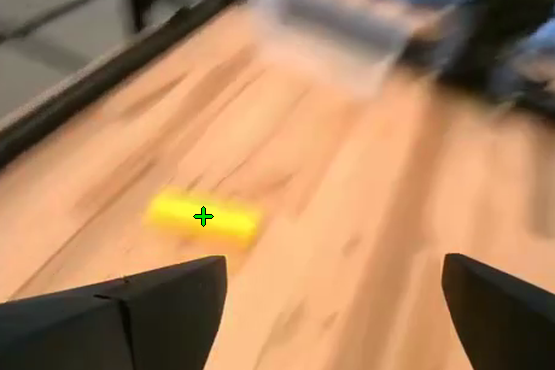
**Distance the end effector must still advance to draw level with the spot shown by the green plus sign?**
Roughly 8 inches

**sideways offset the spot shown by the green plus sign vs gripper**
Left by 4 inches

